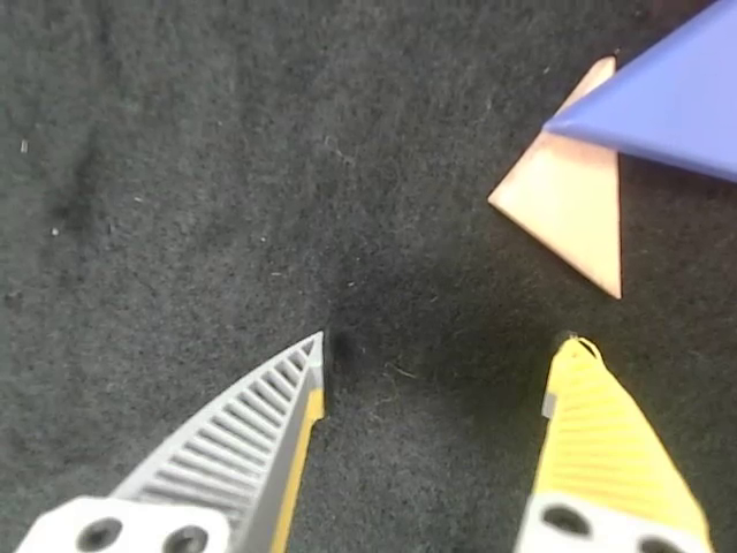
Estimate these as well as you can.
Which is closer to the camera if you compare the surface at 71,486 and the purple triangle near 668,98?
the purple triangle near 668,98
Tell me the distance from the viewpoint to the peach triangle near 569,213.
113 mm
Along the viewing direction, how far away is the surface at 549,326?
127 mm
The surface at 71,486 and the purple triangle near 668,98: distance?
173 mm
Report the depth difference of the surface at 59,456 with respect to the surface at 458,245.
21 mm
